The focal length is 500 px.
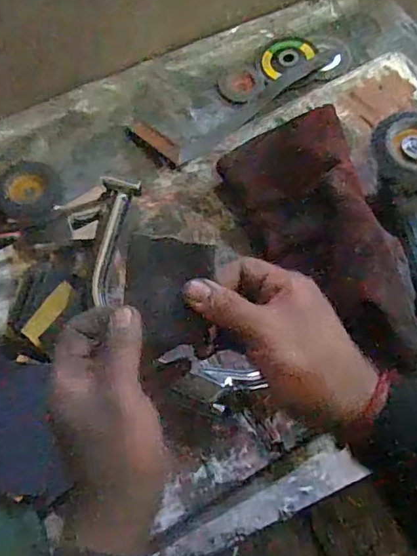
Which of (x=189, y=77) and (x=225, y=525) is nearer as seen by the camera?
(x=225, y=525)

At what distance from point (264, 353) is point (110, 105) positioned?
0.51 meters

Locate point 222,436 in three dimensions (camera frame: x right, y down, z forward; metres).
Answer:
(0.014, 0.153, 0.491)

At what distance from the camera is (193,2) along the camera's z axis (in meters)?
0.70

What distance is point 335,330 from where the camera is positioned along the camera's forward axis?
30.9 centimetres

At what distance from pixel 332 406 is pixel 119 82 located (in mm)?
571

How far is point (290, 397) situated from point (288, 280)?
0.08 meters

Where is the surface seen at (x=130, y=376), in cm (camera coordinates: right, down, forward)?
(-4.7, 5.8, 30.2)

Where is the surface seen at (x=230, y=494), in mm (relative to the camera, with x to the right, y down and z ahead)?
(21, 203, 481)

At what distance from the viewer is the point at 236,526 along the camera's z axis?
474mm

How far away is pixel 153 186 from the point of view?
2.012ft

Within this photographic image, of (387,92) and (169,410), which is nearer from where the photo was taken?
(169,410)

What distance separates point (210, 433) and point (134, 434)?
0.21m

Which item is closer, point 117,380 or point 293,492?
point 117,380

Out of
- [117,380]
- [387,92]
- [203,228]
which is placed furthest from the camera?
[387,92]

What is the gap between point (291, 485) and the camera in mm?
479

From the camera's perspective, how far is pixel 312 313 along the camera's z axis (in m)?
0.31

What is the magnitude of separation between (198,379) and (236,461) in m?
0.09

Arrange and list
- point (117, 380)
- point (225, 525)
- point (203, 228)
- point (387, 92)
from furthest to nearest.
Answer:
1. point (387, 92)
2. point (203, 228)
3. point (225, 525)
4. point (117, 380)

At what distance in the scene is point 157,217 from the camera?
0.60 metres

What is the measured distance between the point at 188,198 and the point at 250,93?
205mm

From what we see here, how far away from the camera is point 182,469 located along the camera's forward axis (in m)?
0.48

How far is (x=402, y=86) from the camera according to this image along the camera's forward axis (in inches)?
25.89
